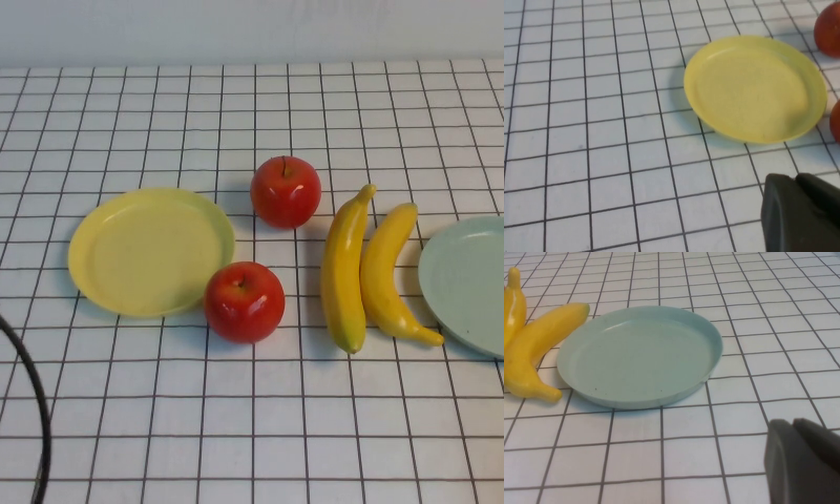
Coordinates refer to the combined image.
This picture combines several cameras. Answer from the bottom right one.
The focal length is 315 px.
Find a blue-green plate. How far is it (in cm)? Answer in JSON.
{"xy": [637, 354], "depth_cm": 37.5}
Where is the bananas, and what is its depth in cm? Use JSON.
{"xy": [541, 341], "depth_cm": 36.2}
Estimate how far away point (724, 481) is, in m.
0.251
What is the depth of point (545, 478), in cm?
25.5
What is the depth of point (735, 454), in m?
0.270
